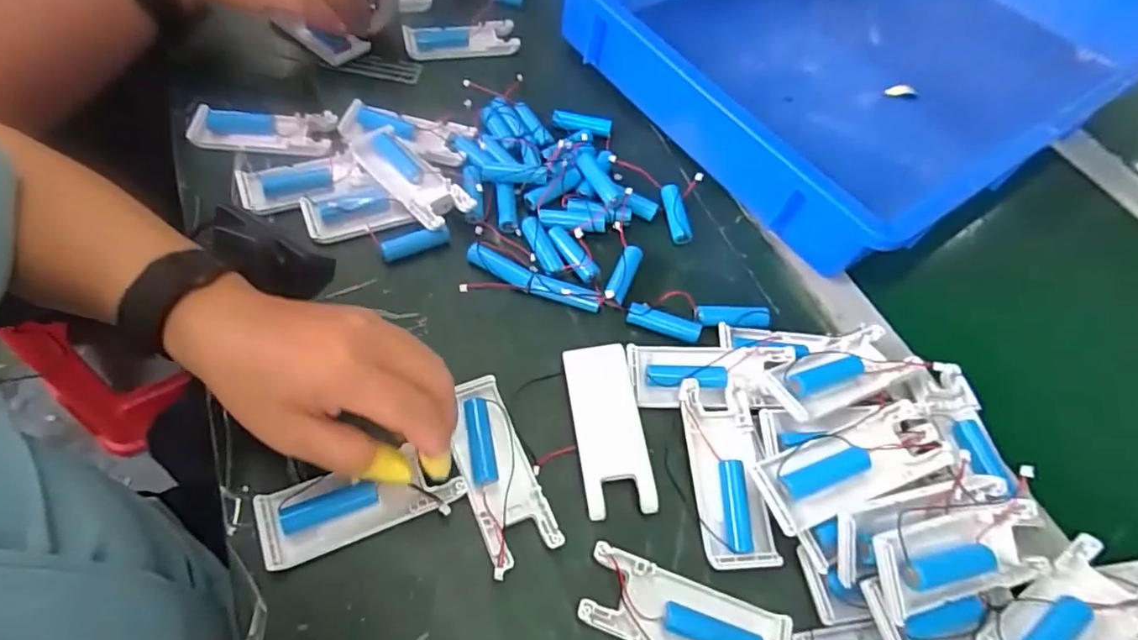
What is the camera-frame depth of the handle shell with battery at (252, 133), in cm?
45.2
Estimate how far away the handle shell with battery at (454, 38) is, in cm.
53.9
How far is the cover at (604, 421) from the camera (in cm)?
34.8
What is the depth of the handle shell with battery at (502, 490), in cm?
33.0
